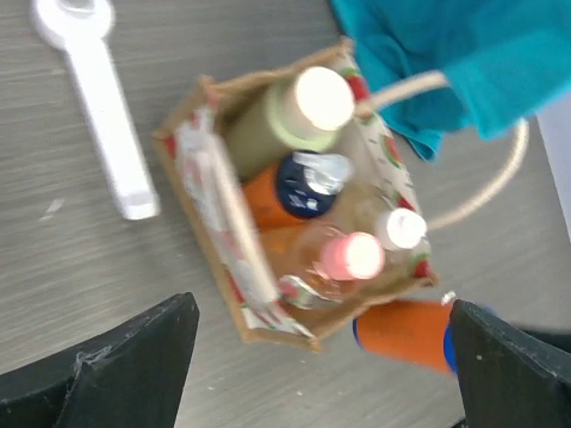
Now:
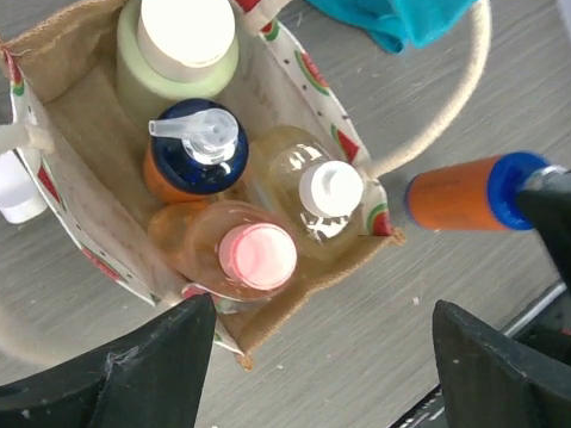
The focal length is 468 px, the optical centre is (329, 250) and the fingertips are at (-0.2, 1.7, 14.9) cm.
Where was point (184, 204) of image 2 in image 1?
[276, 227]
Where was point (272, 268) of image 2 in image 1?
[368, 264]
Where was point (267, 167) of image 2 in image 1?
[353, 207]
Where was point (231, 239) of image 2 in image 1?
[339, 240]
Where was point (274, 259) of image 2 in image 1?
[370, 258]
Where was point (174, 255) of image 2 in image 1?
[276, 256]
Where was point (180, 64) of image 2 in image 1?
[310, 125]
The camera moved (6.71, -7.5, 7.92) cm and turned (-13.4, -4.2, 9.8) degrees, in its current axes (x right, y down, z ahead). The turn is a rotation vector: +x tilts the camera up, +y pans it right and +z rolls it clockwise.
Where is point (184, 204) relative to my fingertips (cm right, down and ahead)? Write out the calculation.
Same point in image 1: (276, 227)
Lens distortion: small
With the camera's turn undone = (276, 227) rotated by (13.4, 4.2, -9.8) degrees = (296, 122)
Shift in x = 296 - 184 = 112 px
Pixels from centre = 296 - 329 = -33 px
Depth = (focal length * move right - pixels from centre * move ahead) / shift = (468 * 6.71 - (-33) * 7.92) / 112 = (3140.28 - (-261.36)) / 112 = 3401.64 / 112 = 30.4 cm
Right of the camera = (x - centre x) * depth / focal length = (184 - 329) * 30.4 / 468 = -9.4 cm
Down from the camera = (y - centre y) * depth / focal length = (204 - 250) * 30.4 / 468 = -3.0 cm
Offset = (right, down, depth) - fingertips = (-9.4, -3.0, 30.4) - (-0.2, 1.7, 14.9) = (-9.2, -4.7, 15.5) cm
Is that point where the fingertips would close? no
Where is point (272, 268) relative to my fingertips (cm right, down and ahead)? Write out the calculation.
Same point in image 1: (368, 264)
Lens distortion: small
With the camera's turn undone = (368, 264) rotated by (13.4, 4.2, -9.8) degrees = (396, 143)
Shift in y = 143 - 268 = -125 px
Pixels from centre = 143 - 250 = -107 px
Depth = (focal length * move down - pixels from centre * move ahead) / shift = (468 * (-7.5) - (-107) * 7.92) / (-125) = (-3510 - (-847.44)) / (-125) = -2662.56 / (-125) = 21.3 cm
Right of the camera = (x - centre x) * depth / focal length = (272 - 329) * 21.3 / 468 = -2.6 cm
Down from the camera = (y - centre y) * depth / focal length = (268 - 250) * 21.3 / 468 = 0.8 cm
Offset = (right, down, depth) - fingertips = (-2.6, 0.8, 21.3) - (-0.2, 1.7, 14.9) = (-2.4, -0.9, 6.4) cm
Is that point where the fingertips would close? no
